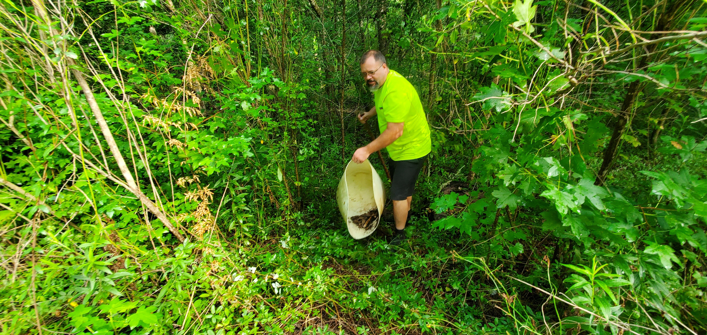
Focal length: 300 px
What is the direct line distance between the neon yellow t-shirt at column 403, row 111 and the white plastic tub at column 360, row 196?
1.24 meters
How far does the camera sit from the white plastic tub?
3.36 meters
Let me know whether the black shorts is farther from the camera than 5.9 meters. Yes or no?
no
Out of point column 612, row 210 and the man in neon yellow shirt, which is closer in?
point column 612, row 210
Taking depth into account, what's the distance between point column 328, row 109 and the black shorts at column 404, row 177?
1.61 meters
